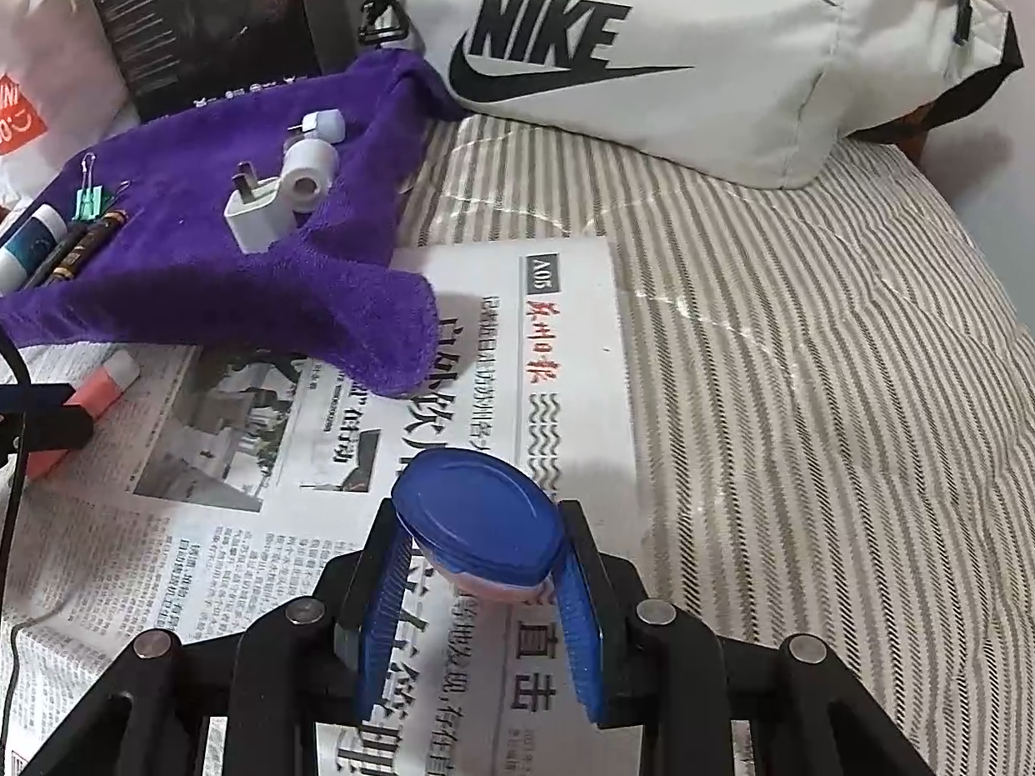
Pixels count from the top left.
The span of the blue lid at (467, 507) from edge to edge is 2.5 cm.
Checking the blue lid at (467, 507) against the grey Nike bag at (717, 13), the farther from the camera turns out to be the grey Nike bag.
